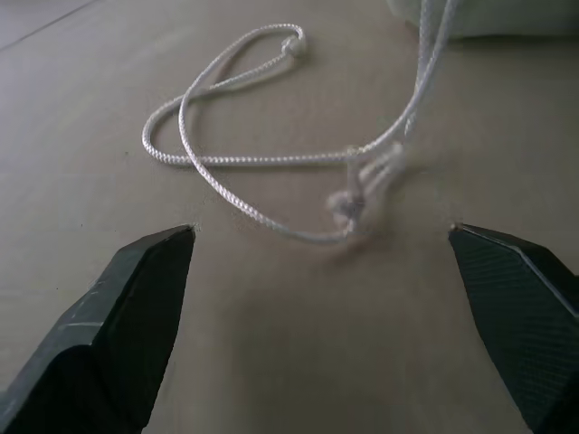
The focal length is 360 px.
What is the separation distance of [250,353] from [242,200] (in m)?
0.06

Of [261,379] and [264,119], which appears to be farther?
[264,119]

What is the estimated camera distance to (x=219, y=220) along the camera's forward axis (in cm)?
12.8

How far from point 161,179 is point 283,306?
7.5 centimetres

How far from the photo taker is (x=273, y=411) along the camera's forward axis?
0.281 feet

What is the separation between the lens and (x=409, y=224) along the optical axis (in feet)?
0.37

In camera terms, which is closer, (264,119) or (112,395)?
(112,395)

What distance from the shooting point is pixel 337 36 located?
7.09 inches

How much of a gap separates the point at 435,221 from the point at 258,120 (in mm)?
84

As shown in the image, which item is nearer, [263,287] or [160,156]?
[263,287]

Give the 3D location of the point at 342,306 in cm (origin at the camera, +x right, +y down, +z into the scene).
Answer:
(1.5, 2.5, 10.1)

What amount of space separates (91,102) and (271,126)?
0.333 feet

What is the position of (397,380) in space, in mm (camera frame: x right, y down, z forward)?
(26, 40, 87)

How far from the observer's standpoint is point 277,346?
3.76 inches

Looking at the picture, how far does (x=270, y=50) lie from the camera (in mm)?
183

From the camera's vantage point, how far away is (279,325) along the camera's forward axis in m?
0.10

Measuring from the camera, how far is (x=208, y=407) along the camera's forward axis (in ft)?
0.28
